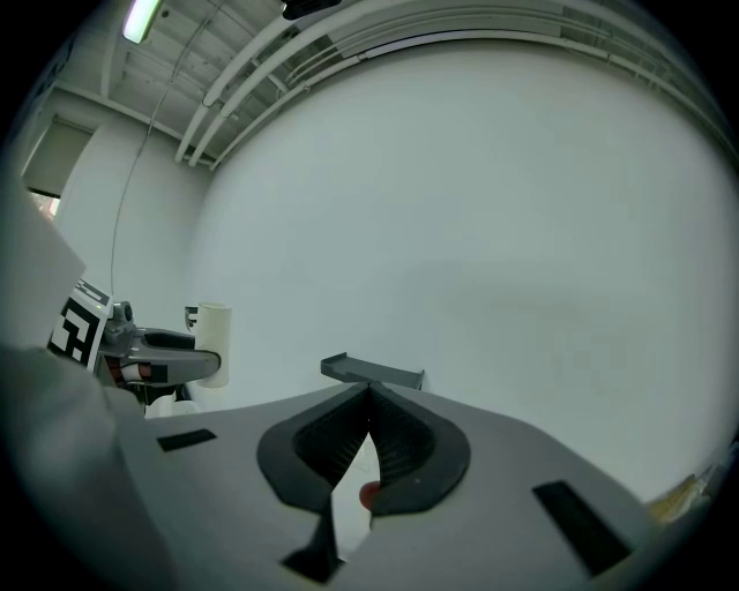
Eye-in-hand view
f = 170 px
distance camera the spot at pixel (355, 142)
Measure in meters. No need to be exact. 0.43
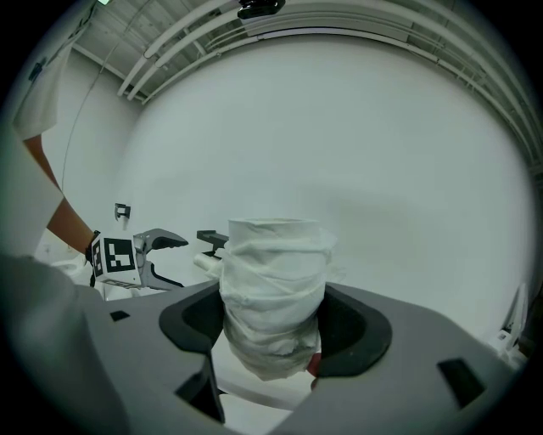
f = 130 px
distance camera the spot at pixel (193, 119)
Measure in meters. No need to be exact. 0.54
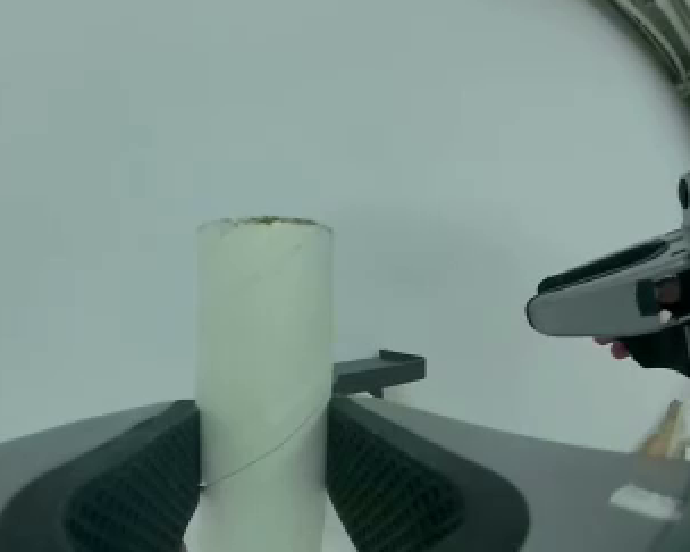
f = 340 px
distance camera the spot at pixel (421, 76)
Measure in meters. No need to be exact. 0.53
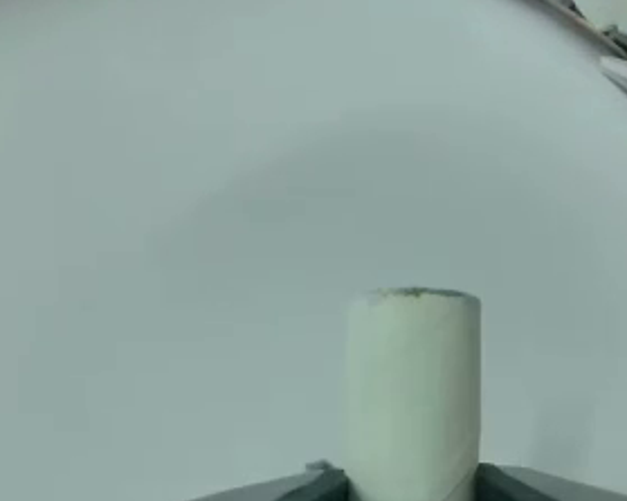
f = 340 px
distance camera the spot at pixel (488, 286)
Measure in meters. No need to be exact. 0.32
